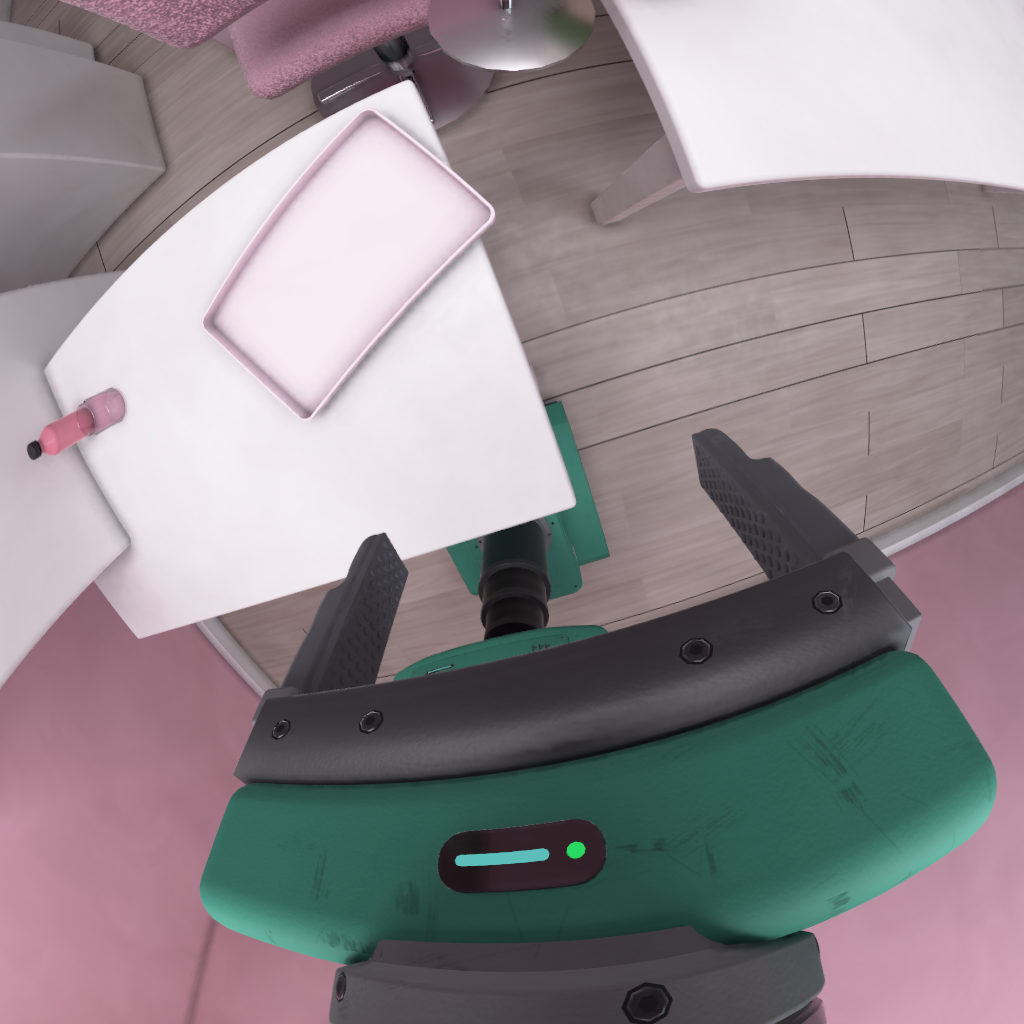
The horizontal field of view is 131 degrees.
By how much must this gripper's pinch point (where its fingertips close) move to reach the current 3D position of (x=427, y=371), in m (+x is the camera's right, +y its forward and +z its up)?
(-0.111, 0.360, 0.167)

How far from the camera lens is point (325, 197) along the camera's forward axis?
40.0 centimetres

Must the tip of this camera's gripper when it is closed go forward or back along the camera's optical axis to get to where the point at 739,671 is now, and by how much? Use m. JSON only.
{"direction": "back", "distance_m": 0.103}

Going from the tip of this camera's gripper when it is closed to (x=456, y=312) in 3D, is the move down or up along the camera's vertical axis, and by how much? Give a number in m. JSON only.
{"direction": "up", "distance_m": 0.228}

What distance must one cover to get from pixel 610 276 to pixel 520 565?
2.621ft

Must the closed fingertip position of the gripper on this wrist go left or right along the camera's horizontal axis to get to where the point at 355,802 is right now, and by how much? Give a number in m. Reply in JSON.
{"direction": "left", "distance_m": 0.031}

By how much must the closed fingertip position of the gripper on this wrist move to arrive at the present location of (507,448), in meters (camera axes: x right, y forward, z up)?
(-0.016, 0.409, 0.079)

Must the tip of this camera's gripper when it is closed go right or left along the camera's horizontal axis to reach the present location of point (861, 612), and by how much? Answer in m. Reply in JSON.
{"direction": "right", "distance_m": 0.038}

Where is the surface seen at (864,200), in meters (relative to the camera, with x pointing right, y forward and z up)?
(1.133, 0.869, 1.001)

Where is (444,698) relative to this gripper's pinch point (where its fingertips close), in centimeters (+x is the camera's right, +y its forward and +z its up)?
(-2.0, -8.9, -3.0)

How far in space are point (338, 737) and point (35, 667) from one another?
175.7 cm

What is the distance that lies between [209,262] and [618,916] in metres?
0.67

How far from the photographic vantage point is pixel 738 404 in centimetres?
124.2

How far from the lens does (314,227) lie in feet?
1.37

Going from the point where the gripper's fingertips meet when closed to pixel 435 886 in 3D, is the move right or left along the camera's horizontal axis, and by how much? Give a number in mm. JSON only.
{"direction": "left", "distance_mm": 18}

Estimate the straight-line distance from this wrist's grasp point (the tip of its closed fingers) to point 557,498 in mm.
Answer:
447

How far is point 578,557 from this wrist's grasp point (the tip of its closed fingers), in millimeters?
1228

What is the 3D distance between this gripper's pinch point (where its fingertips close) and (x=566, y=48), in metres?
0.50

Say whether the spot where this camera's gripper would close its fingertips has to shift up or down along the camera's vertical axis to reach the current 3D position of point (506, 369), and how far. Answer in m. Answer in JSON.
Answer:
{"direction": "up", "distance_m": 0.167}

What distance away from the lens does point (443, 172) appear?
393mm
